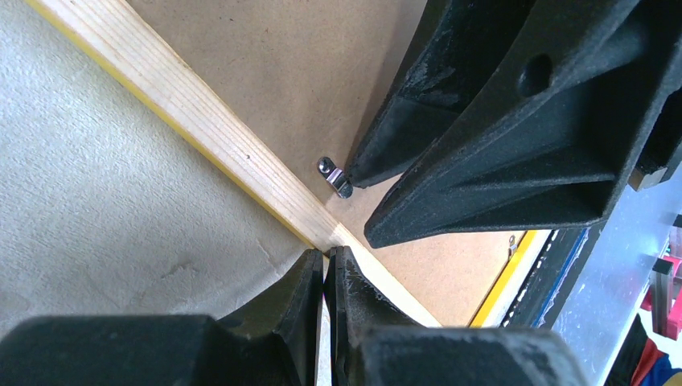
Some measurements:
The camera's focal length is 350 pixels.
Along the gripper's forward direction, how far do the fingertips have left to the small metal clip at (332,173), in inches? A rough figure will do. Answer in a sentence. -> The along-axis distance from the fingertips to the small metal clip at (332,173) works out to 1in.
